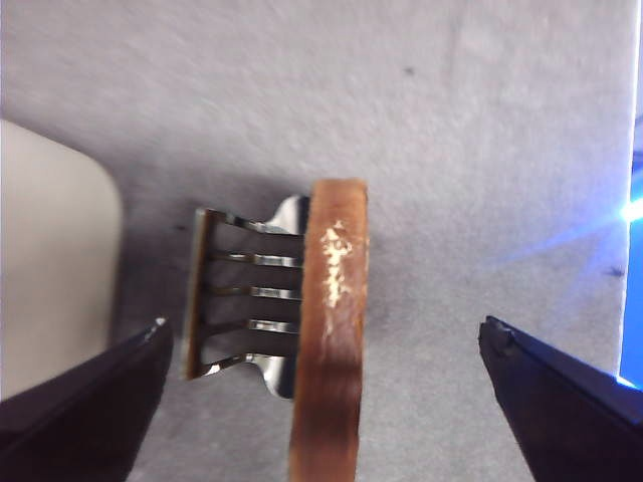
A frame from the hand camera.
In gripper terms, how much left/right and up/down until the tool tip points at the slice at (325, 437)?
Answer:
Shift 0.001 meters left and 0.017 meters down.
What's the distance to the slice from the camera position?
Answer:
Estimated at 0.118 meters.
